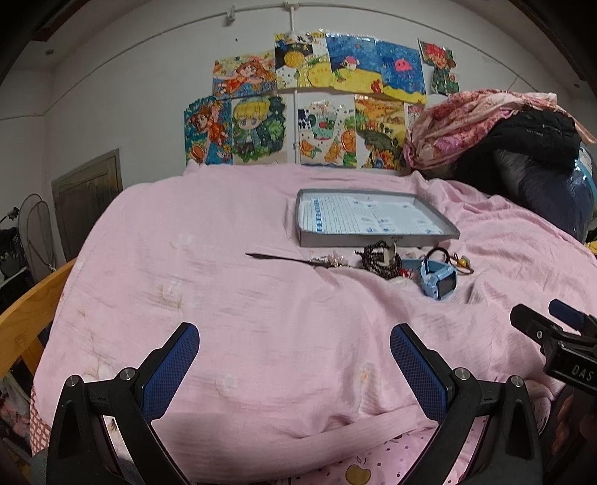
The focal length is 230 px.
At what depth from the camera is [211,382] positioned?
0.602 ft

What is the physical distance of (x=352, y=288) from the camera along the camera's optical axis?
0.952 ft

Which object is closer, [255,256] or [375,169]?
[255,256]

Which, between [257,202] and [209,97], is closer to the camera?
[257,202]

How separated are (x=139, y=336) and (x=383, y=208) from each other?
584 mm

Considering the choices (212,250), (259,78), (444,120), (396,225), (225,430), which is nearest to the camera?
(225,430)

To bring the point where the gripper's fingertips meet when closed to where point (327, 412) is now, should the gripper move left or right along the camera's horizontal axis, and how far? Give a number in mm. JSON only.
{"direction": "right", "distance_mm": 28}

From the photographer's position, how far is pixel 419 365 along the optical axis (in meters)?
0.07

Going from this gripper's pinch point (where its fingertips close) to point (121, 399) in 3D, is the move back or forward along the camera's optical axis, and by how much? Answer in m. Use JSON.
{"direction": "back", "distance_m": 0.083}

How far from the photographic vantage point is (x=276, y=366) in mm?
199

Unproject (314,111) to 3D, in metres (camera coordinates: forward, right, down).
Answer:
(0.888, 0.091, -0.676)

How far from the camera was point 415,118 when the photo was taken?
0.86m

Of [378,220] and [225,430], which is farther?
[378,220]

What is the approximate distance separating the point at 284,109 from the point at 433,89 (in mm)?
801

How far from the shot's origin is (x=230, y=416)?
0.512 feet

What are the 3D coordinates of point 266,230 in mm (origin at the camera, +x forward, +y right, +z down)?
(382, -47, -49)

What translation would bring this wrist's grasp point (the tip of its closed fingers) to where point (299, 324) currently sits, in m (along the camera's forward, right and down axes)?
(0.101, 0.005, 0.032)

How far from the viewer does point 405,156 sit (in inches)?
33.21

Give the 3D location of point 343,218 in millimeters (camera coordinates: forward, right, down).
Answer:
(501, 110, -93)

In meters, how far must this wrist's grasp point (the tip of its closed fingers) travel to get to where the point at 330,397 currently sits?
0.10

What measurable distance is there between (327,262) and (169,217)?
0.798ft

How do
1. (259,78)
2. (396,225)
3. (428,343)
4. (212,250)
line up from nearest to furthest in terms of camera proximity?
1. (428,343)
2. (212,250)
3. (396,225)
4. (259,78)

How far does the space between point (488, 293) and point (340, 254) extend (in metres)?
0.26

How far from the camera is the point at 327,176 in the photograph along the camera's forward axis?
0.67m

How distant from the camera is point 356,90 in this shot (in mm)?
829

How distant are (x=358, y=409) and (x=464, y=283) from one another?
23.5cm

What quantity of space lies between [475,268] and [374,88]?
3.208ft
